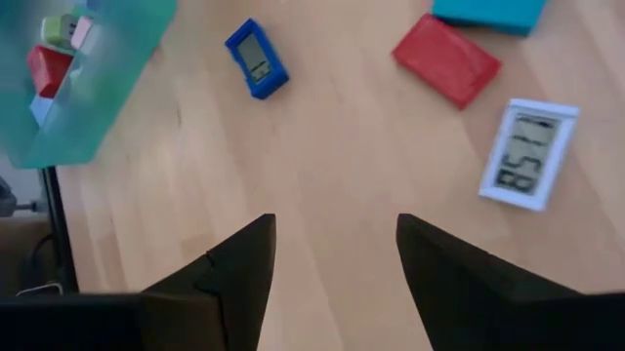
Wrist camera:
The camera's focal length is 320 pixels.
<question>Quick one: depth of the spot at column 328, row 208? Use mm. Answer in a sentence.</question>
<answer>Relative to the camera, the spot at column 328, row 208 sits at a depth of 251 millimetres.</answer>
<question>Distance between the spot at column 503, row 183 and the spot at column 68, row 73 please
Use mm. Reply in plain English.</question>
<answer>Straight-line distance, the spot at column 503, row 183 to the spot at column 68, row 73: 377 millimetres.</answer>
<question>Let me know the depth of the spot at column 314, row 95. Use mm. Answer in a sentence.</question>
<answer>The z-distance from the camera to the spot at column 314, row 95 is 260 millimetres.</answer>
